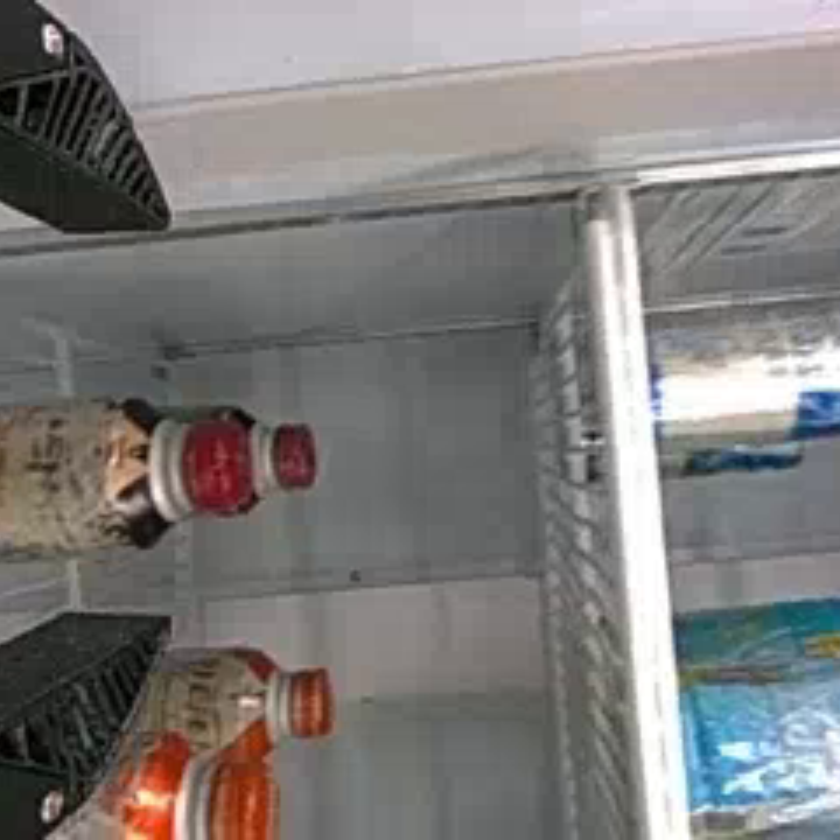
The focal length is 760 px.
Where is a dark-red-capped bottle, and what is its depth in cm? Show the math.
Location: (26, 481)
Opposite edges: (67, 400), (81, 550)
Size in the image = √((81 - 67)² + (550 - 400)²) = 151 px
Actual size ≈ 6.0 cm
Depth = focal length · actual size / size in the image = 760 · 6.0 / 151 = 30.2 cm
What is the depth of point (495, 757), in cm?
56.9
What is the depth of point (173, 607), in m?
0.57
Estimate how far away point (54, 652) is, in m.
0.15
